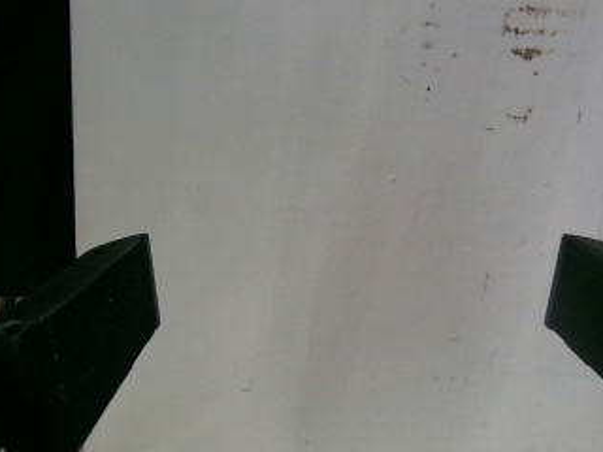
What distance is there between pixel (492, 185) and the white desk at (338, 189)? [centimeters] 9cm
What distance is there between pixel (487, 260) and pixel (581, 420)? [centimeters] 13cm
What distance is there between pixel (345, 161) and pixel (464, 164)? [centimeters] 7cm
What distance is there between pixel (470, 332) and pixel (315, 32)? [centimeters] 19cm
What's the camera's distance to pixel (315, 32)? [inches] 8in
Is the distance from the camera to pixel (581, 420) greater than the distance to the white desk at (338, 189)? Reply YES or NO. YES
